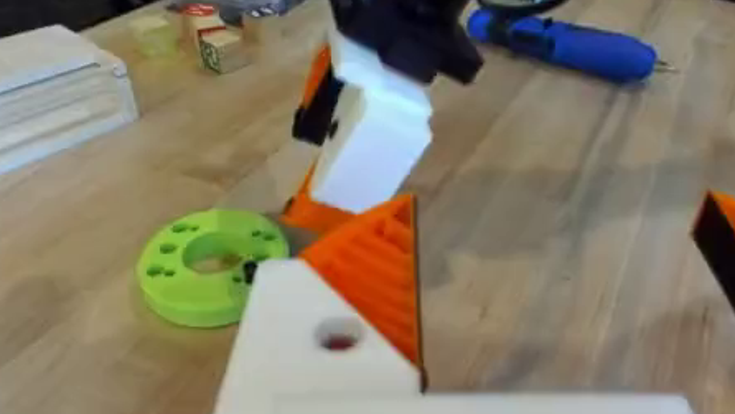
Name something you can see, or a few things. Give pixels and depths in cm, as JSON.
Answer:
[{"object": "screwdriver", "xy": [564, 45], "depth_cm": 60.5}, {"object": "disc", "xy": [211, 264], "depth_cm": 39.3}]

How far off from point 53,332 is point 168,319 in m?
0.063

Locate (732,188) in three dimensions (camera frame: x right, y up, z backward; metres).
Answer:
(0.299, 0.015, -0.468)

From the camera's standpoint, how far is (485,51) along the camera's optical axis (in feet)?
2.151

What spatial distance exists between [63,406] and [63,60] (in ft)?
0.976

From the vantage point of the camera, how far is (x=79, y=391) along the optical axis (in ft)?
1.077

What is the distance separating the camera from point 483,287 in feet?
1.260

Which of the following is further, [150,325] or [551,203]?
[551,203]

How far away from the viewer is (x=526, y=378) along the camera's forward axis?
1.088ft

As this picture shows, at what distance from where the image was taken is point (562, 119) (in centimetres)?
54.6

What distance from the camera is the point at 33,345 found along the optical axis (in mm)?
351

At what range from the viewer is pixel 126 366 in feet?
1.114

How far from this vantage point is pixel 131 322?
36.2 centimetres

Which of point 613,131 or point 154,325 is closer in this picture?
point 154,325

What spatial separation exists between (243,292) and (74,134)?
241 millimetres

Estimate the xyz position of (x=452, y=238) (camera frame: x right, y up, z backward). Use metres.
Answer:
(0.060, -0.022, -0.420)

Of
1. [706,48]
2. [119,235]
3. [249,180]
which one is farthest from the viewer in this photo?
[706,48]

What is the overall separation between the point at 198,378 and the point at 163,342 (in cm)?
3.4
